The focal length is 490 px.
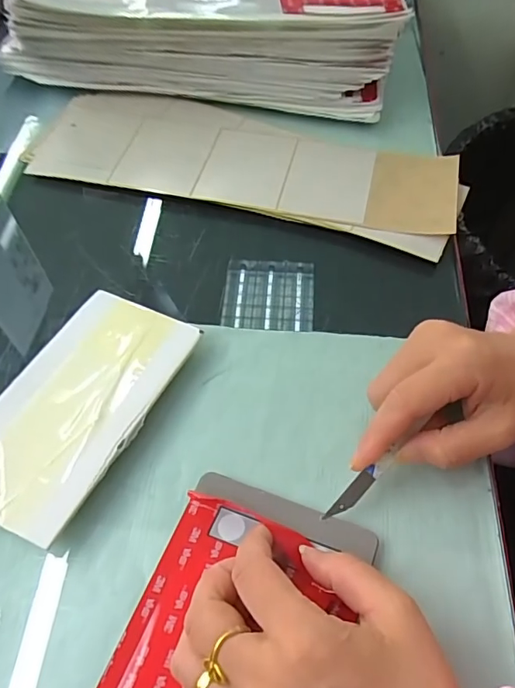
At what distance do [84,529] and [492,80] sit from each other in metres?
1.618

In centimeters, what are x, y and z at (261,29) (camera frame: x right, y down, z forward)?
(0.5, -24.4, 41.9)

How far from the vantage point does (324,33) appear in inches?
16.59

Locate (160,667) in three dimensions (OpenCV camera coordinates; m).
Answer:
(-0.044, 0.147, 0.208)

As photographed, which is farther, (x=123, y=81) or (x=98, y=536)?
(x=123, y=81)

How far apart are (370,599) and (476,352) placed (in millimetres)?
125

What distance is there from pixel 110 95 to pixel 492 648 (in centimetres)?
51.4

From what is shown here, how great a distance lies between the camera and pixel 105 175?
16.39 inches

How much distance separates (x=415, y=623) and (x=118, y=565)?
0.150 metres

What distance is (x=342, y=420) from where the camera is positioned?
0.292 meters

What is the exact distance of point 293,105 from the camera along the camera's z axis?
45.2 cm

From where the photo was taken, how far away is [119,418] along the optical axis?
27.8 centimetres

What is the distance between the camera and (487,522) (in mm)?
246

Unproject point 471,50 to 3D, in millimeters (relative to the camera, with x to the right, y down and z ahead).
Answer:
(549, -735, 1295)

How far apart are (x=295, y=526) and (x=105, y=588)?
0.100 meters

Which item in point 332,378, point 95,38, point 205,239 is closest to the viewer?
point 332,378

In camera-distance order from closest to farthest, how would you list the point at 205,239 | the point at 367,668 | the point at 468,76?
1. the point at 367,668
2. the point at 205,239
3. the point at 468,76

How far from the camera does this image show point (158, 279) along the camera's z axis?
1.152 ft

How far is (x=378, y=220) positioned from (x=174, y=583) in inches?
11.39

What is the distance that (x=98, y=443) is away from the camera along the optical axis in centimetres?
26.9

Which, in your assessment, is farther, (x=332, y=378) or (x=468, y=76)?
(x=468, y=76)

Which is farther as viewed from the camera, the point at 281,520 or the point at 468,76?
the point at 468,76

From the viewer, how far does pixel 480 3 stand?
116.3 centimetres
